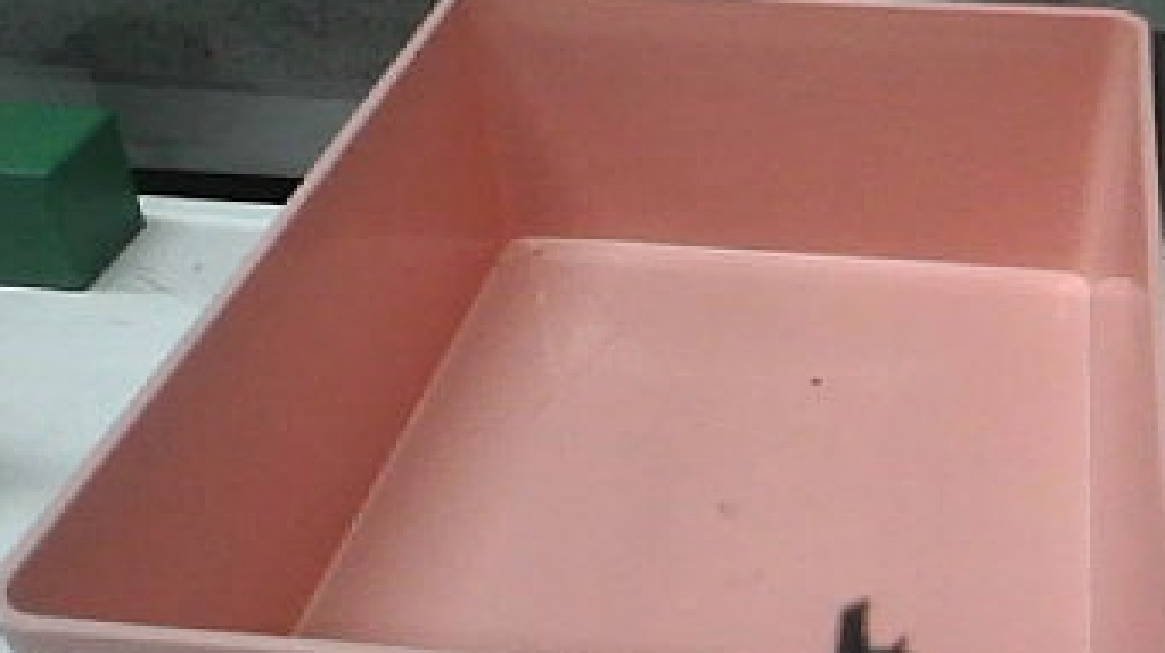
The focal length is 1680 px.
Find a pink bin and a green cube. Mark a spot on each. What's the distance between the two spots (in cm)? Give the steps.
Pink bin: at (681, 323), depth ≈ 58.1 cm
Green cube: at (35, 203), depth ≈ 58.9 cm
Gap in the image plane ≈ 22.8 cm
Depth gap = 58.9 − 58.1 = 0.8 cm
Distance = √(gap in the image plane² + depth gap²) = √(22.8² + 0.8²) = 22.8 cm
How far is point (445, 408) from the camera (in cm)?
54.1
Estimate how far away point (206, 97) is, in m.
0.638
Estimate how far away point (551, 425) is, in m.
0.535
